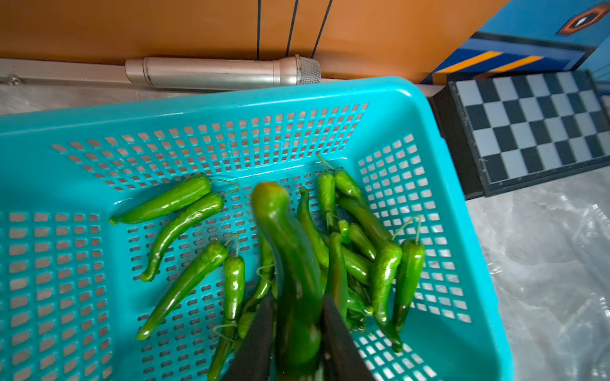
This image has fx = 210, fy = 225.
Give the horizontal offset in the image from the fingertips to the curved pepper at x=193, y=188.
The horizontal offset in the image from the tool tip to the curved pepper at x=193, y=188 is 10.4 cm left.
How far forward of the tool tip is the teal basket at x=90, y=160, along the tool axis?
For the fingertips to be even with the teal basket, the arm must advance 9.3 cm.
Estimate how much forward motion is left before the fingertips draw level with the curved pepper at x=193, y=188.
The along-axis distance from the fingertips to the curved pepper at x=193, y=188 works out to 12.7 cm.
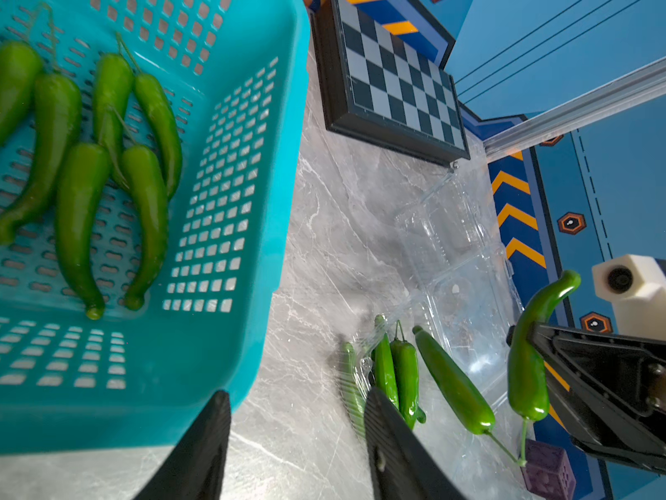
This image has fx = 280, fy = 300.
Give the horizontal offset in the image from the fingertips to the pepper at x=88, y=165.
The horizontal offset in the image from the tool tip to the pepper at x=88, y=165 is 12.7 cm left.
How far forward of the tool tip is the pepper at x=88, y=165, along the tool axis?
For the fingertips to be even with the pepper at x=88, y=165, the arm must advance 10.7 cm.
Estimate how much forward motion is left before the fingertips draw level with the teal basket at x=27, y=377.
The along-axis distance from the fingertips to the teal basket works out to 0.6 cm.
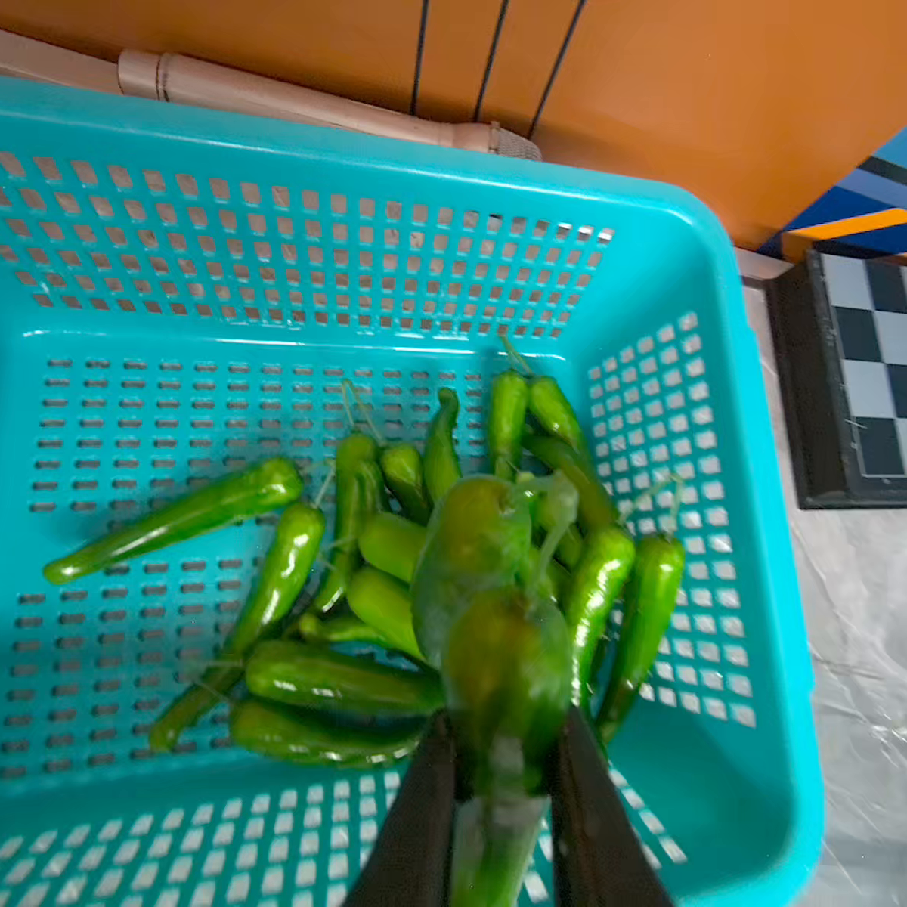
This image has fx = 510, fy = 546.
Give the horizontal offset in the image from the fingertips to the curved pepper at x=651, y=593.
The horizontal offset in the image from the tool tip to the curved pepper at x=651, y=593 is 6.1 cm right.
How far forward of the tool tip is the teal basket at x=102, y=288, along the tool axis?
For the fingertips to be even with the teal basket, the arm must advance 16.4 cm.
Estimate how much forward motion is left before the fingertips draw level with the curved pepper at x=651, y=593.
The along-axis distance from the fingertips to the curved pepper at x=651, y=593 works out to 10.3 cm.
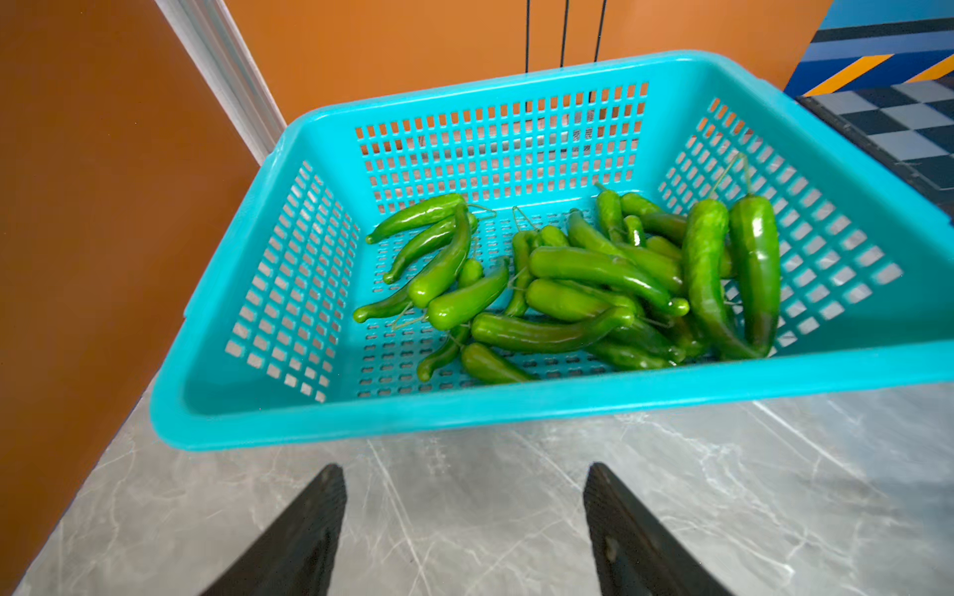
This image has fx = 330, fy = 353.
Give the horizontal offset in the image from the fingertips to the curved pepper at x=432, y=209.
The horizontal offset in the image from the tool tip to the curved pepper at x=432, y=209 is 3.2 cm left.
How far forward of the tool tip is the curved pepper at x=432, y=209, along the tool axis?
For the fingertips to be even with the curved pepper at x=432, y=209, the arm must advance 24.3 cm.
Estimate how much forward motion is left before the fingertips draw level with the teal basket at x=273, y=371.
The along-axis distance from the fingertips to the teal basket works out to 9.7 cm.
